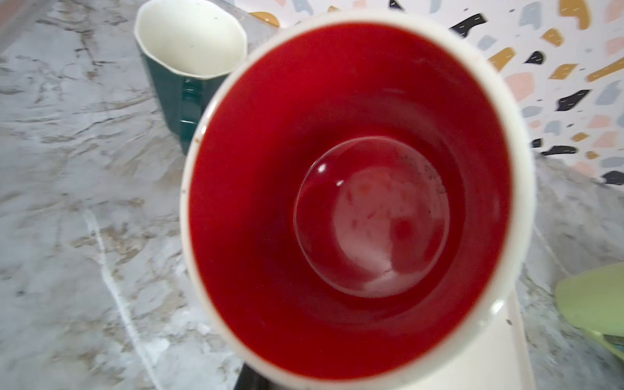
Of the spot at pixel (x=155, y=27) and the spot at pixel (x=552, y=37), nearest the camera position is the spot at pixel (x=155, y=27).
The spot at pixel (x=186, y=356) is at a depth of 21 cm.
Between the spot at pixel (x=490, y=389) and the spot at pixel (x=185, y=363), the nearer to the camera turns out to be the spot at pixel (x=185, y=363).
